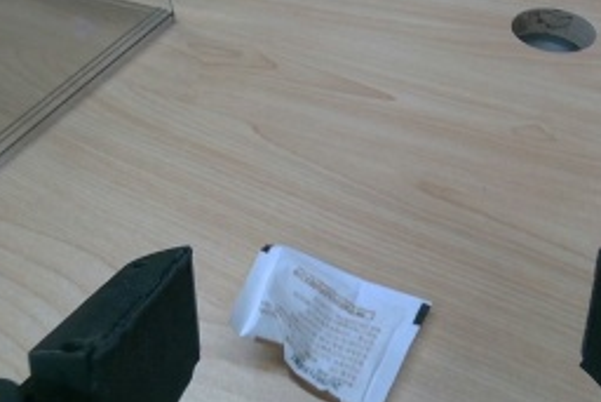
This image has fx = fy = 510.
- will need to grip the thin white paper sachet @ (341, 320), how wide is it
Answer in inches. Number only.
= 1.7
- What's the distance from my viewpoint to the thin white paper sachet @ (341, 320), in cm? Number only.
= 19.0
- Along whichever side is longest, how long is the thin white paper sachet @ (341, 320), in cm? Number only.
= 6.1
